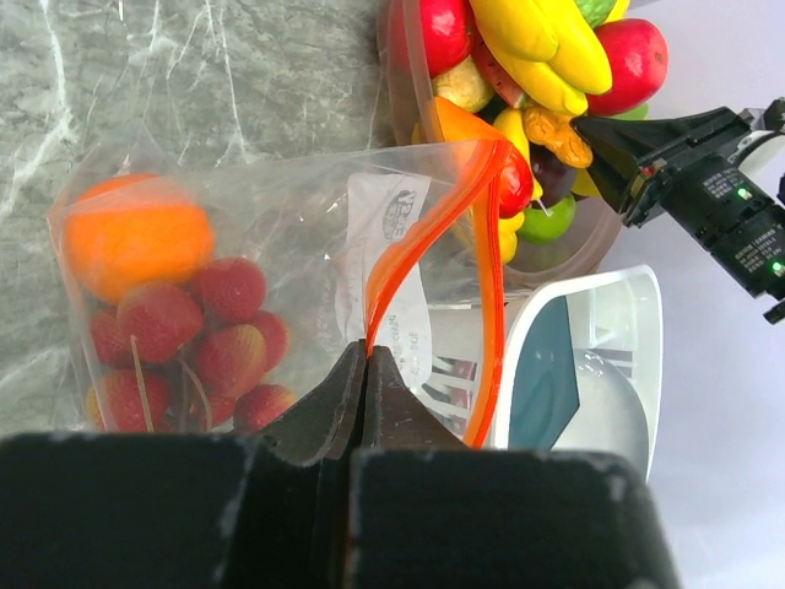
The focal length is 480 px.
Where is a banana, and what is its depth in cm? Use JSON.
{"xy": [516, 23], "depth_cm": 35.0}
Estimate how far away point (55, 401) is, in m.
0.282
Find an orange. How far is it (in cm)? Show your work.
Location: (142, 232)
Opposite edges: (65, 256), (205, 212)
Apparent span = √((205 - 65)² + (256 - 212)²) = 147 px
Actual span ≈ 7.4 cm
Depth = focal length · actual span / apparent span = 480 · 7.4 / 147 = 24.2 cm
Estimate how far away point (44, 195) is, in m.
0.272
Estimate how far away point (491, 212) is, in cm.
18.9
